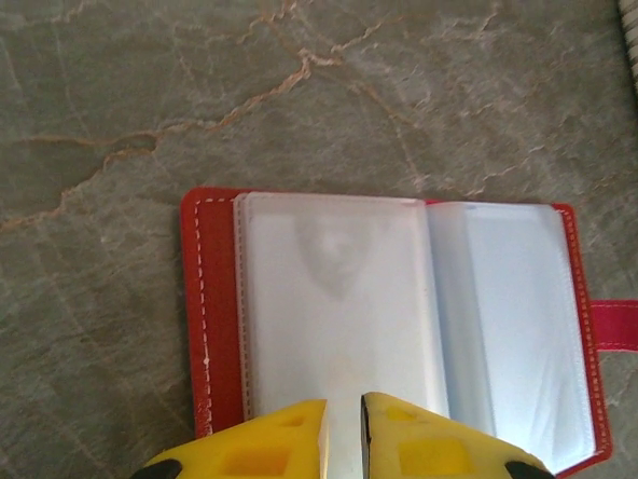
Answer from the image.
The red cover at (207, 205) lies at roughly 10 cm from the camera.
For the arm to point straight at the red cover at (207, 205), its up/down shift in the gripper's own frame is 4 cm up.
Laterally, the red cover at (207, 205) lies away from the gripper tips by 3 cm left.
